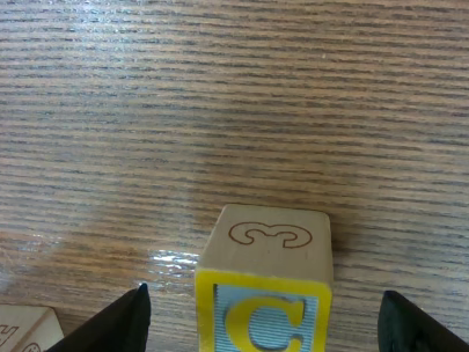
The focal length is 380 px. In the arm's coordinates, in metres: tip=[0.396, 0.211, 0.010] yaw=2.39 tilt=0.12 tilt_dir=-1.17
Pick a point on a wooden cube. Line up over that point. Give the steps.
Wooden cube: pixel (263, 270)
Where the gripper would land: (263, 308)
Error right in the image ≈ 0.001 m
Error up in the image ≈ 0.017 m
Image right, in the arm's axes = (cos(yaw), sin(yaw)) = (cos(2.39), sin(2.39)) = (-0.731, 0.683)
Image up, in the arm's axes = (-sin(yaw), cos(yaw)) = (-0.683, -0.731)
Move = error right * image right + error up * image up = 0.001 * (-0.731, 0.683) + 0.017 * (-0.683, -0.731) = (-0.012, -0.012) m
Target = tip + move = (0.396, 0.211) + (-0.012, -0.012) = (0.384, 0.199) m
Distance to move = sqrt((-0.012)^2 + (-0.012)^2) = 0.017 m
Lined up already (within 0.02 m)? 0.017 < 0.02, so yes
